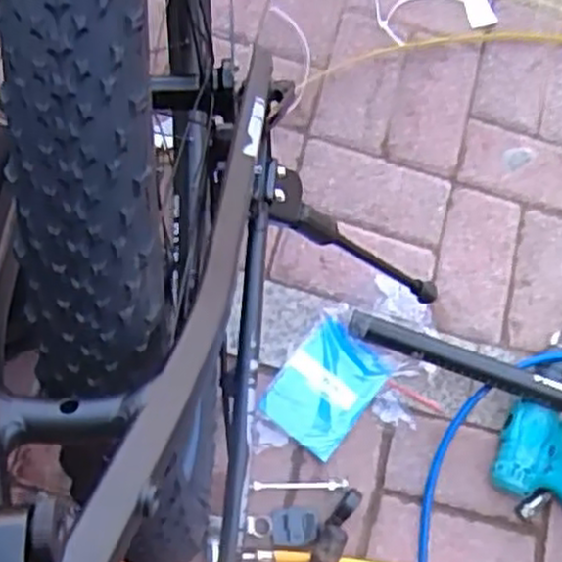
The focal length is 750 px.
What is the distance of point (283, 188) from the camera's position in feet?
1.984

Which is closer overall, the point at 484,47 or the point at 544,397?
the point at 544,397

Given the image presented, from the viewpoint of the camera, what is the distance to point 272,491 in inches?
33.79

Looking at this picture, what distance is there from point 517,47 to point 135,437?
91.9 centimetres

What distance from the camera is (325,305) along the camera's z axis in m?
0.916

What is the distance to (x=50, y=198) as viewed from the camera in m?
0.262

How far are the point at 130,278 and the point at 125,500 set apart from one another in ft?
0.279

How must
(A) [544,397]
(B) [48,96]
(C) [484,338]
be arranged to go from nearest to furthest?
(B) [48,96] → (A) [544,397] → (C) [484,338]

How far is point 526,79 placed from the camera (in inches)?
39.42

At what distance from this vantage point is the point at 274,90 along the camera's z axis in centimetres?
57.9

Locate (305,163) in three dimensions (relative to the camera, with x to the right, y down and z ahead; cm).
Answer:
(3.2, -14.9, 94.9)

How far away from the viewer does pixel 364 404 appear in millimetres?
894

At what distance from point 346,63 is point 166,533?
759mm

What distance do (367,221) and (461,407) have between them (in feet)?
0.822

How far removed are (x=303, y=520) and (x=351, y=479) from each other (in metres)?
0.073

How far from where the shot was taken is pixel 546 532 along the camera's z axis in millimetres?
880

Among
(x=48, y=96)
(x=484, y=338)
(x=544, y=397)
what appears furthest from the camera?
(x=484, y=338)

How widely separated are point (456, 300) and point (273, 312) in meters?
0.227

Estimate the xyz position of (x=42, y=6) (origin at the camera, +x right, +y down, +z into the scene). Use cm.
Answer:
(-7.9, -9.1, 24.6)

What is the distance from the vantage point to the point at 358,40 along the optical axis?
1.006 m

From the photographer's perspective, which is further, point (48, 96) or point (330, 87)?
point (330, 87)

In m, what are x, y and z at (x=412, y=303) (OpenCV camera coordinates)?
(0.158, 0.026, 0.905)
